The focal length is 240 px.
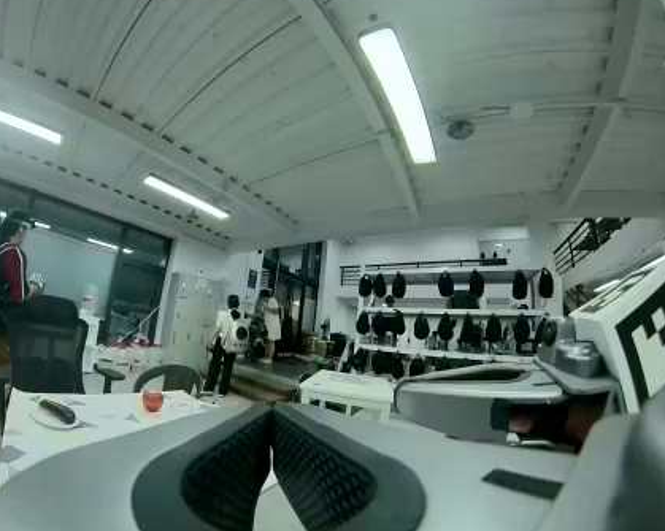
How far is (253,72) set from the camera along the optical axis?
147.2cm

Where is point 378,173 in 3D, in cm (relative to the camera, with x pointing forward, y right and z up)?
(268.2, 53.5, 102.1)

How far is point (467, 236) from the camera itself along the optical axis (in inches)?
181.51

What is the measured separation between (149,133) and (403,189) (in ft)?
9.014

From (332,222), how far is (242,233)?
1838 millimetres

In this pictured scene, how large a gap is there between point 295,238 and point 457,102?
3.014 m

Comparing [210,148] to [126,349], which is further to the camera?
[126,349]

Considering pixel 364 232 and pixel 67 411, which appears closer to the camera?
pixel 67 411

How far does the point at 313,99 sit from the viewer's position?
1.755 m

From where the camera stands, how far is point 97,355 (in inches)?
84.40

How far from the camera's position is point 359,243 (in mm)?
5556

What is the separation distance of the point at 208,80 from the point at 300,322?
4.651m

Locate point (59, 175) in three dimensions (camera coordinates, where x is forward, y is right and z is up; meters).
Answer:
(1.957, -3.790, 1.475)

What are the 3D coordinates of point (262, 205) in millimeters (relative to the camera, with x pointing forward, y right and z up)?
(3325, -977, 890)

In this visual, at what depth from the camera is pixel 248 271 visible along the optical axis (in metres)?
4.688

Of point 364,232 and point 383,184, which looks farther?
point 364,232

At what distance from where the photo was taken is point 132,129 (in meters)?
1.652

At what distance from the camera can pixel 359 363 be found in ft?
8.355

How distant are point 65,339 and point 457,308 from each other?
3.131 m

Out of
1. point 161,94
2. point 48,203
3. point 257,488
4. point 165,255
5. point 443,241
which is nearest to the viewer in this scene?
point 257,488

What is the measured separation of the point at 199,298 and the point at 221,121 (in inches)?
116.92

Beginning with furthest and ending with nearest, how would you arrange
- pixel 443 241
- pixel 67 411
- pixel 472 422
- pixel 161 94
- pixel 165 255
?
pixel 443 241, pixel 165 255, pixel 161 94, pixel 67 411, pixel 472 422

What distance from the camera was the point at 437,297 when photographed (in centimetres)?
259.7
